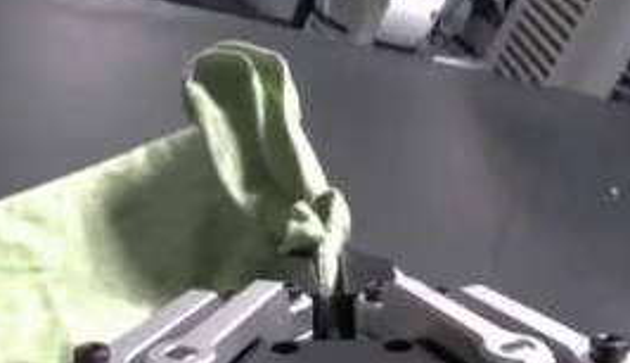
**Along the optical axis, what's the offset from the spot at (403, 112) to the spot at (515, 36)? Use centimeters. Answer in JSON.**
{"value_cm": 103}

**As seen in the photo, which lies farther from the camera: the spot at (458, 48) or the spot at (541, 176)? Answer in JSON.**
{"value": "spot at (458, 48)"}

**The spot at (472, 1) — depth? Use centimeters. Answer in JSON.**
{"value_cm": 344}

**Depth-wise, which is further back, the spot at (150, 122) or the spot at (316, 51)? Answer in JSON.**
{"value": "spot at (316, 51)"}

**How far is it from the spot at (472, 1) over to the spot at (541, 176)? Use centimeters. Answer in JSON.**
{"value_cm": 295}

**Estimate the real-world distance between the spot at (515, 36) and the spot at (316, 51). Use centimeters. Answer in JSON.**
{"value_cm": 110}

